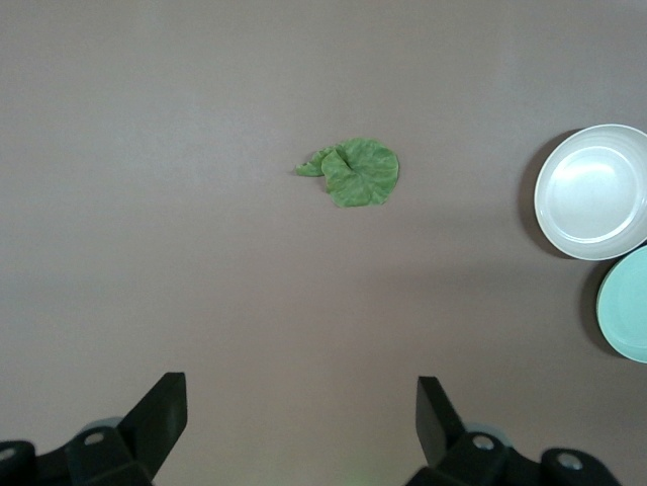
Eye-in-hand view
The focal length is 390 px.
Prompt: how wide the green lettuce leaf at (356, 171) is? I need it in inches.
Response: 4.7 inches

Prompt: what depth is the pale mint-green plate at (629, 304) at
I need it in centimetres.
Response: 61.3 centimetres

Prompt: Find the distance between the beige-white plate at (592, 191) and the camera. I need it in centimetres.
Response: 58.3 centimetres

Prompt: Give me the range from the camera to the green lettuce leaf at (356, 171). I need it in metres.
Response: 0.589 metres

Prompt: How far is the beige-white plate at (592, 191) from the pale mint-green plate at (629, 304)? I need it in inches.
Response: 7.6 inches

